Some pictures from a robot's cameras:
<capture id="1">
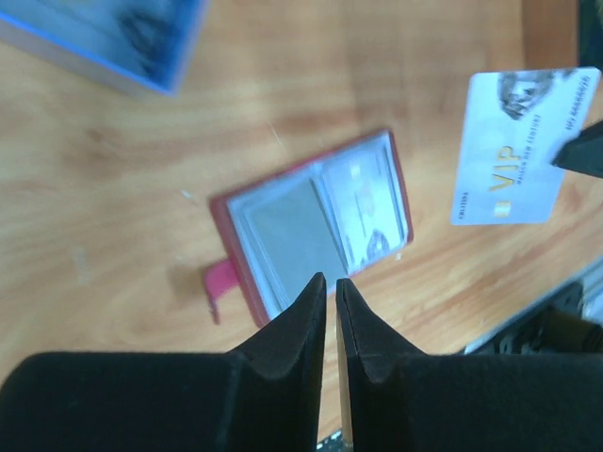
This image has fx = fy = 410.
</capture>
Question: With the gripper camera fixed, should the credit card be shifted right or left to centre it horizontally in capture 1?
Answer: left

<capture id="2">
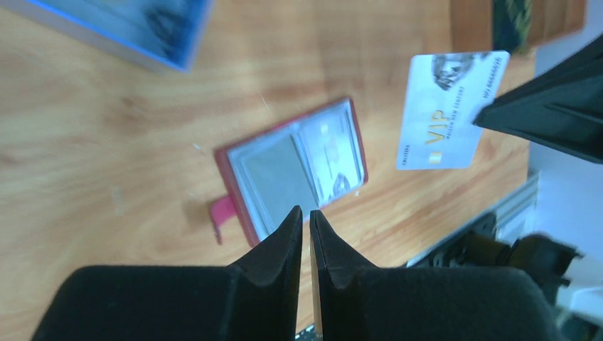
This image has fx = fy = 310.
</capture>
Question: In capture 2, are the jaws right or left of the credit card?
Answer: left

